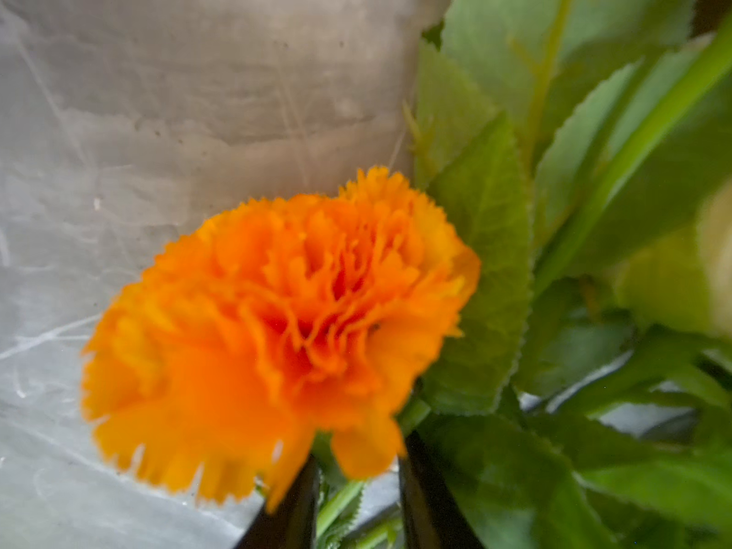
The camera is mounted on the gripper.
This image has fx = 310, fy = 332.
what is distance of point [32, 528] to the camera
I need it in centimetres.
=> 13.4 cm
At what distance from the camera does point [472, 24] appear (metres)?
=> 0.060 m
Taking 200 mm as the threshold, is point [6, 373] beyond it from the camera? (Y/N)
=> N
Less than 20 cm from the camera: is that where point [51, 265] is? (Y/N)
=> Y
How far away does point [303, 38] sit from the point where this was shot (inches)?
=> 2.5 in
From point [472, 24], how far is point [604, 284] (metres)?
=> 0.059 m
